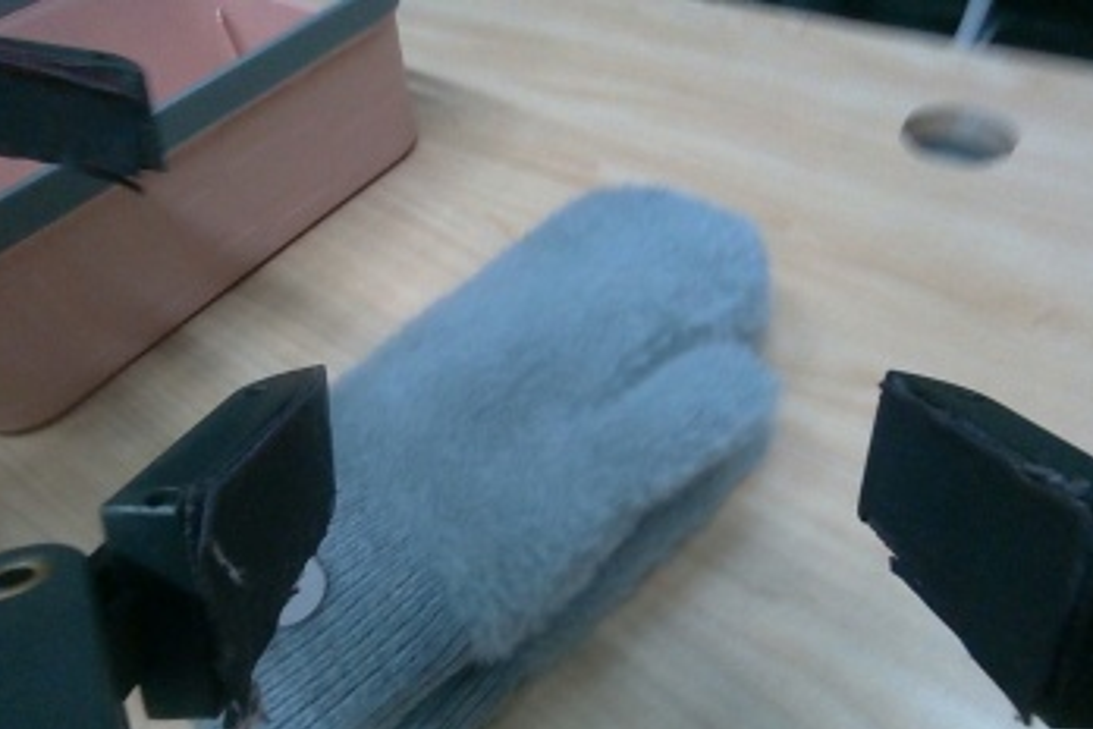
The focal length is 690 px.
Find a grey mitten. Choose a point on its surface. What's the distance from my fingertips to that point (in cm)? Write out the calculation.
Where the fingertips would meet: pixel (583, 416), depth ≈ 11.2 cm
Grey mitten: pixel (551, 422), depth ≈ 17.8 cm
Forward = object depth − fingertip depth = 17.8 − 11.2 = 6.6 cm
Right of the fingertips ≈ -0.3 cm
Down from the fingertips ≈ 0.5 cm
Distance = √(forward² + right² + down²) = √(6.6² + (-0.3)² + 0.5²) = 6.6 cm
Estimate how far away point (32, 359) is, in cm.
25.1
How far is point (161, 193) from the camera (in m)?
0.261
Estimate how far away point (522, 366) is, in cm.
18.6
